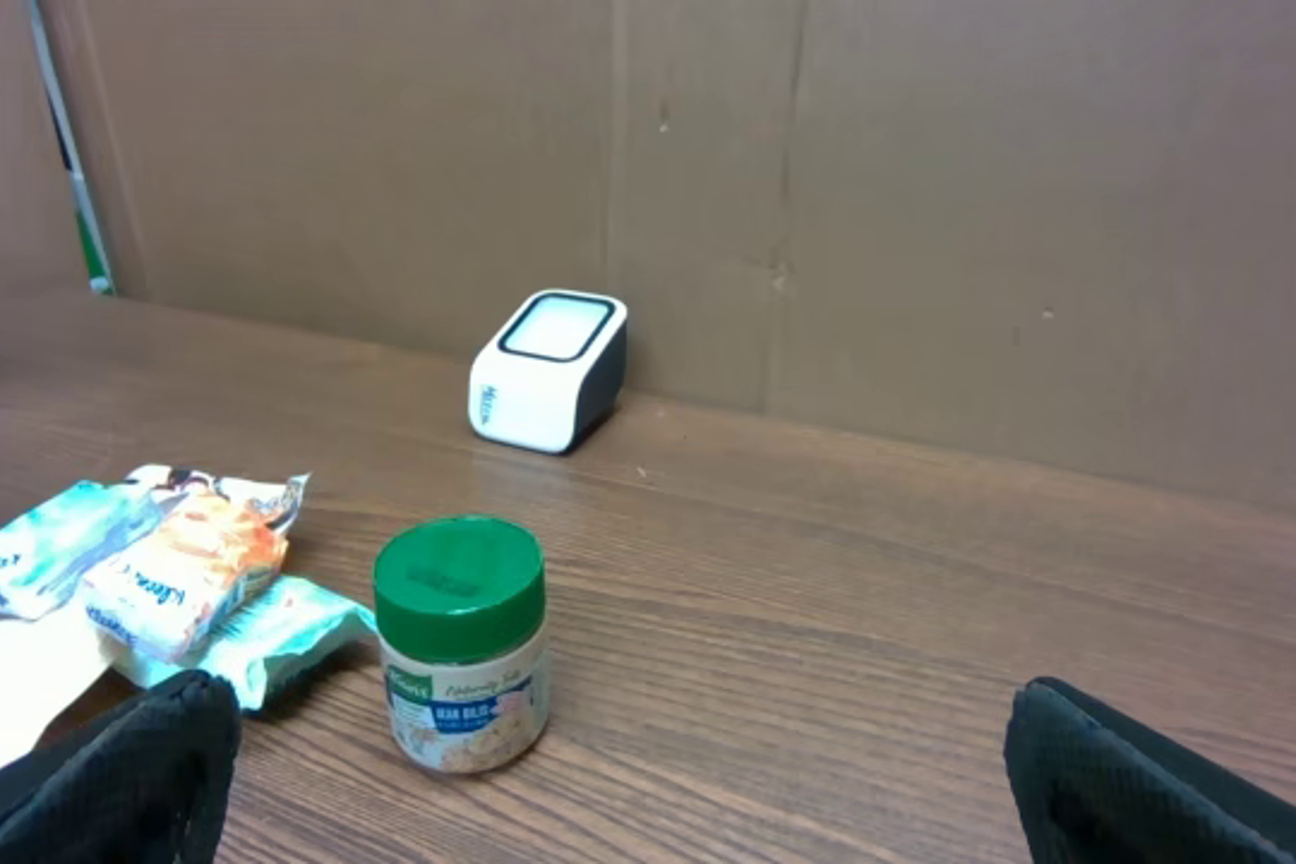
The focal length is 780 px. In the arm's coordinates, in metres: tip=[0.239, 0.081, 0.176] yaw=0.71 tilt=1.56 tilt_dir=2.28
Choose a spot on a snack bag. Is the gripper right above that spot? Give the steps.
Snack bag: pixel (13, 577)
Going straight down, the gripper lands: below the picture
Gap right in the picture ~ -0.271 m
Gap up in the picture ~ 0.203 m
Picture right, in the arm's axes = (cos(yaw), sin(yaw)) = (cos(0.71), sin(0.71)) = (0.758, 0.652)
Picture up, in the arm's axes = (-sin(yaw), cos(yaw)) = (-0.652, 0.758)
Move = gap right * picture right + gap up * picture up = -0.271 * (0.758, 0.652) + 0.203 * (-0.652, 0.758) = (-0.338, -0.023) m
Goal = tip + move = (0.239, 0.081) + (-0.338, -0.023) = (-0.099, 0.058) m
Length of the move = sqrt((-0.338)**2 + (-0.023)**2) = 0.339 m
Lined up (within 0.02 m)? 0.339 >= 0.02, so no
